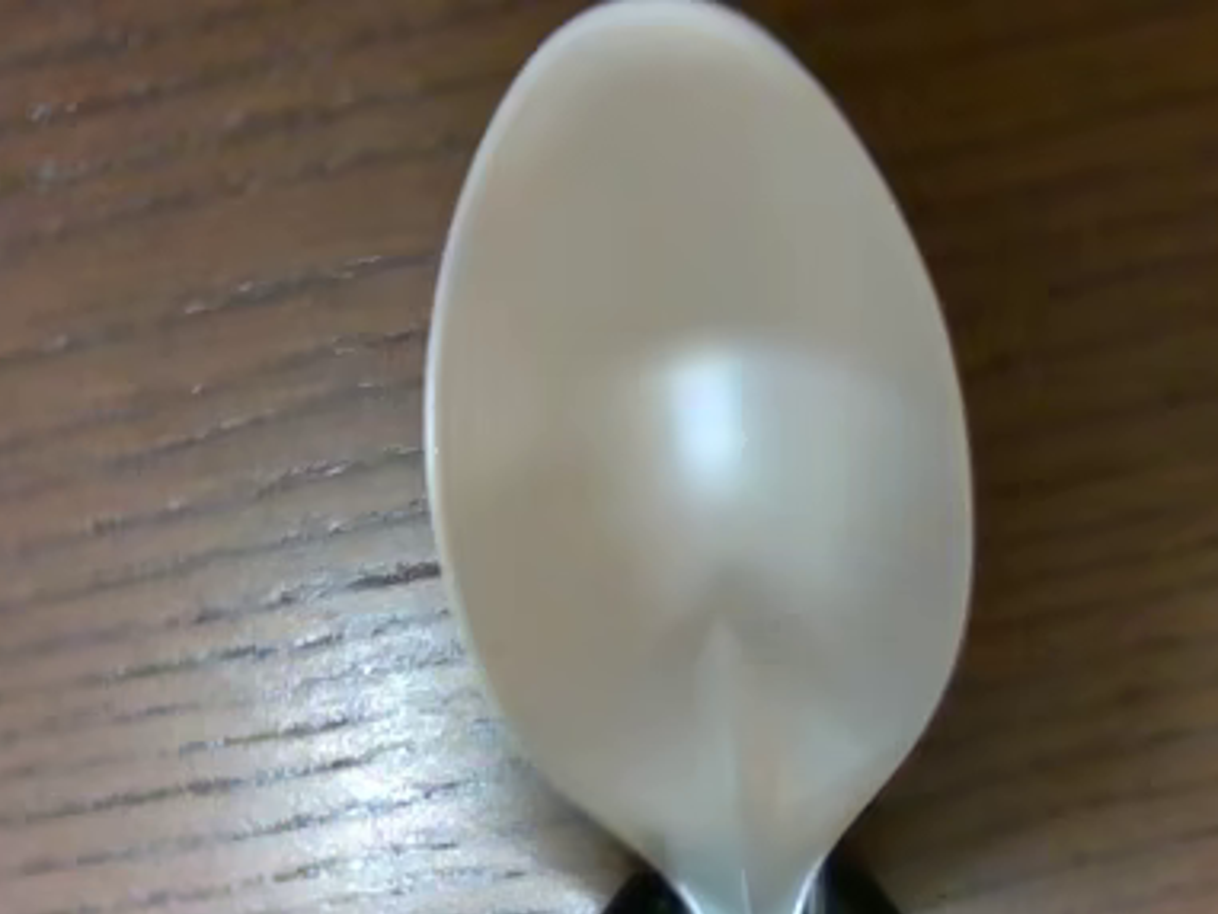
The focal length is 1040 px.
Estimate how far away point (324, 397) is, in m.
0.079
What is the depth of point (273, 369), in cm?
7.8
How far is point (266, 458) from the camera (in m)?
0.080
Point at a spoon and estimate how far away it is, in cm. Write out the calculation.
Position in the image: (701, 445)
Edges: (451, 590), (968, 560)
Apparent size = sqrt((968 - 451)^2 + (590 - 560)^2) = 518 px
True size: about 4.0 cm
Distance = focal length * true size / apparent size = 1040 * 4.0 / 518 = 8.0 cm
